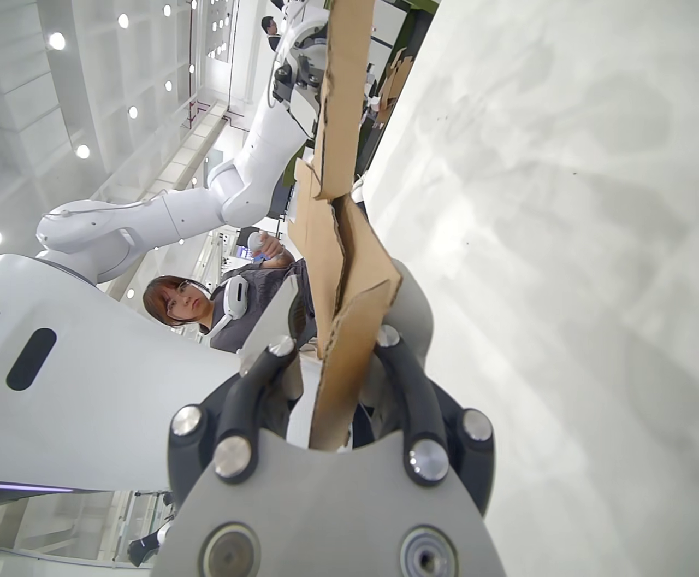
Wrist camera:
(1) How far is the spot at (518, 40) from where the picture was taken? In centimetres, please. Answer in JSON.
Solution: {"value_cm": 25.1}
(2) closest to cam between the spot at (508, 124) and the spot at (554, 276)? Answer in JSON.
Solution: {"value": "spot at (554, 276)"}
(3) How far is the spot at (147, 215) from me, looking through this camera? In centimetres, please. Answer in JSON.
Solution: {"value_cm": 43.9}
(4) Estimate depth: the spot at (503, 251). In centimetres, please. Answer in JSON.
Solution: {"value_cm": 24.3}
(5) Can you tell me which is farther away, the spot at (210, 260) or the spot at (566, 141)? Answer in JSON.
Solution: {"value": "spot at (210, 260)"}
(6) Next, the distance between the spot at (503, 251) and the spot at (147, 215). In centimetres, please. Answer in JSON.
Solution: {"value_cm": 53.5}
